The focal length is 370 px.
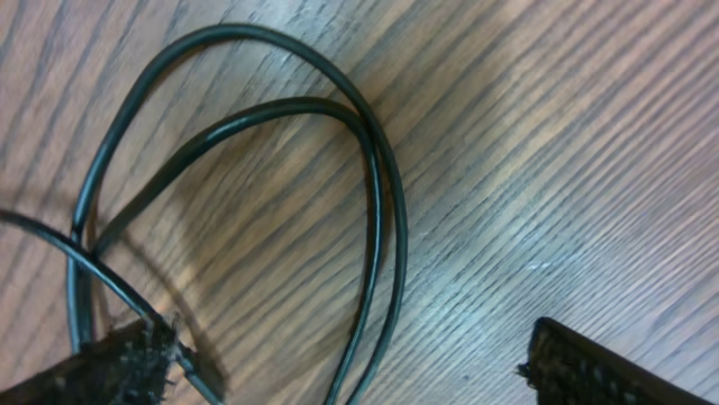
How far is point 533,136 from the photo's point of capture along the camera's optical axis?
0.130 meters

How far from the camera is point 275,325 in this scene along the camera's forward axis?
0.154m

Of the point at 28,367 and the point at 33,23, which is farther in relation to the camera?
the point at 28,367

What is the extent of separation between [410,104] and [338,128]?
0.026 m

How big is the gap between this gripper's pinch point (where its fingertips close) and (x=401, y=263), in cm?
5.4

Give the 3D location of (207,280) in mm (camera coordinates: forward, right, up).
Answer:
(146, -60, -32)

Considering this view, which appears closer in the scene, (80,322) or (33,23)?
(33,23)

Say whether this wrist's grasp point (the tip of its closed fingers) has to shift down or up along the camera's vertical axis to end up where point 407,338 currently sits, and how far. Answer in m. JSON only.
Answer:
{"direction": "down", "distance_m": 0.025}

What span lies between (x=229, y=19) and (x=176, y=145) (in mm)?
46

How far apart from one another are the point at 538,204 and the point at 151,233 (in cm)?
14.8

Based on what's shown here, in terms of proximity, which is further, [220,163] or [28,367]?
[28,367]

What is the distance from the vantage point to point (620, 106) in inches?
4.99

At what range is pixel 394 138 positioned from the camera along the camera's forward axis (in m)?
0.129

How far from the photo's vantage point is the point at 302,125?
127 mm

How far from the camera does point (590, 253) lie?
14.6cm

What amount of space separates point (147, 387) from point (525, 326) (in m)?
0.142

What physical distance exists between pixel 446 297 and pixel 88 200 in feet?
0.469

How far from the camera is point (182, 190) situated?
0.438 ft

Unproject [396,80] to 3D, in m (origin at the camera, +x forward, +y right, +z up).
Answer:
(0.122, 0.013, 0.040)

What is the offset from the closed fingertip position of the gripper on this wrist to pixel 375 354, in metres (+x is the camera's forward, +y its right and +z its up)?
(0.062, 0.008, -0.032)

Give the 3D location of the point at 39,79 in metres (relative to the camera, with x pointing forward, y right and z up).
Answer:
(0.119, -0.105, 0.040)

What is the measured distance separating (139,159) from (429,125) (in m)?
0.103

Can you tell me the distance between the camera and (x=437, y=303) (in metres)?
0.152

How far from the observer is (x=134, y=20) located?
115 mm

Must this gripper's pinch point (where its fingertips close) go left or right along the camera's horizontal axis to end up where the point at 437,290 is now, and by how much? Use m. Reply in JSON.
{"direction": "right", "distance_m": 0.034}
